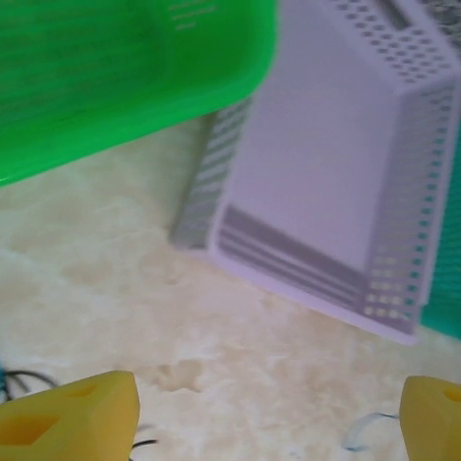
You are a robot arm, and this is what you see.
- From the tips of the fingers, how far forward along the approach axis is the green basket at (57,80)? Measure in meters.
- around 0.222 m
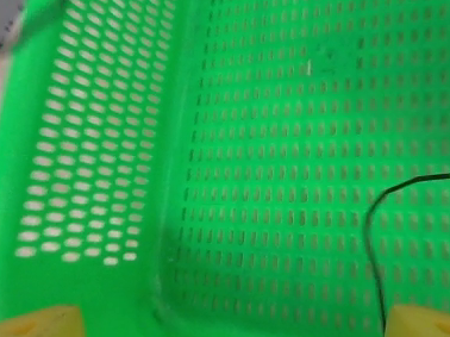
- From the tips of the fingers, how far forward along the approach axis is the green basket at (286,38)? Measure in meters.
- around 0.204 m
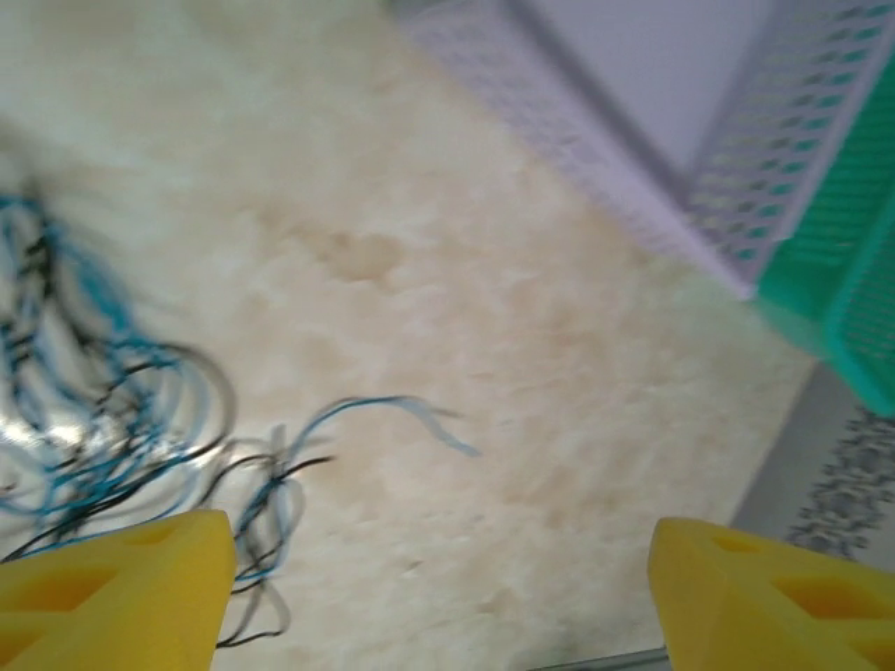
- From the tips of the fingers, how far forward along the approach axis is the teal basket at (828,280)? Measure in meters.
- around 0.269 m
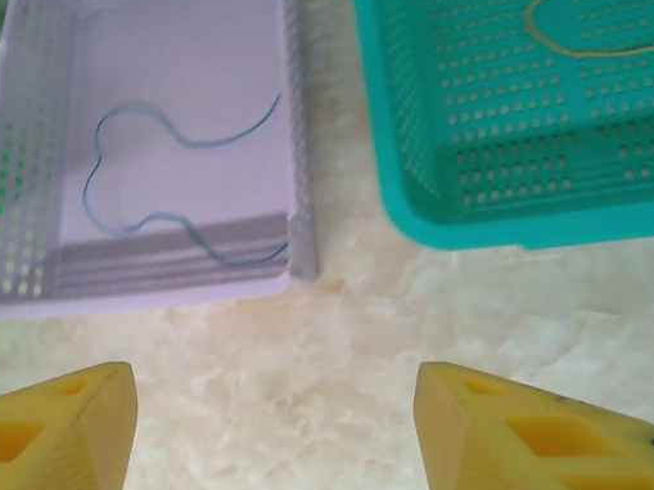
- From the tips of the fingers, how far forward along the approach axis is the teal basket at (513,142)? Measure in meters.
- around 0.261 m
